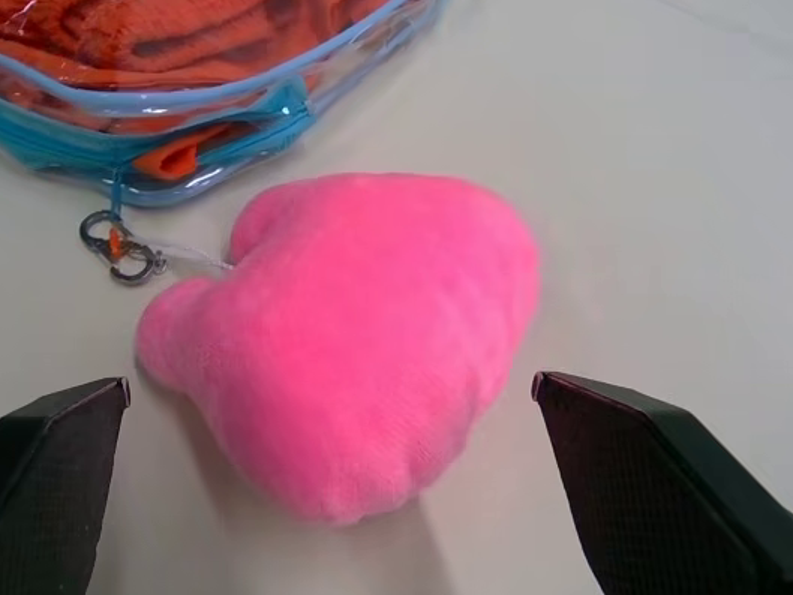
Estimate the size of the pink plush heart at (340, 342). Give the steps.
Real size ≈ 8.3 cm
Edge pixels: (228, 455), (490, 193)
Apparent size = √((490 − 228)² + (455 − 193)²) = 371 px
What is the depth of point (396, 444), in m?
0.109
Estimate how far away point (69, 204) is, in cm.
18.7
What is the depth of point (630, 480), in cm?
7.4
